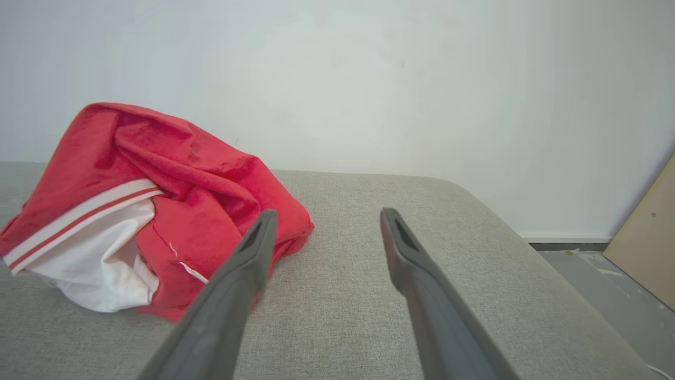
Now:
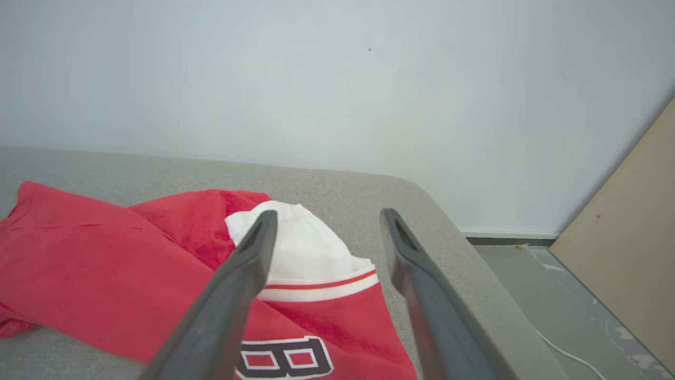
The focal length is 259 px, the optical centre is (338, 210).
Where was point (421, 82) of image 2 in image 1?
[451, 92]
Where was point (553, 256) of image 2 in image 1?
[608, 261]
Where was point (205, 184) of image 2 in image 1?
hidden
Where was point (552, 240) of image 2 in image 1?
[606, 244]
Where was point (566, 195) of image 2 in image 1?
[615, 194]
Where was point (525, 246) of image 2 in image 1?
[576, 251]
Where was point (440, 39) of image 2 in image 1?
[466, 52]
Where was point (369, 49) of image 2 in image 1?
[401, 67]
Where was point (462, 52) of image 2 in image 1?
[489, 61]
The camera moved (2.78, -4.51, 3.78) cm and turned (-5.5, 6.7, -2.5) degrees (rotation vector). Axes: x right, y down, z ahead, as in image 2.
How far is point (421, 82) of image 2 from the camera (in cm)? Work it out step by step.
In image 1: (451, 92)
Lens distortion: small
Without the rotation = (451, 92) rotated by (5.5, -6.7, 2.5) degrees = (426, 71)
Parallax in y = 71 − 82 = -11 px
Pixels from centre = 71 − 210 = -139 px
Depth = (focal length × move down − pixels from centre × move ahead) / parallax = (259 × (-4.51) − (-139) × 3.78) / (-11) = (-1168.09 − (-525.42)) / (-11) = -642.67 / (-11) = 58.4 cm
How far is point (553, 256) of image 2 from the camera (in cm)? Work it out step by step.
In image 1: (608, 261)
Lens distortion: too large to triangulate
Depth ≈ 101.0 cm
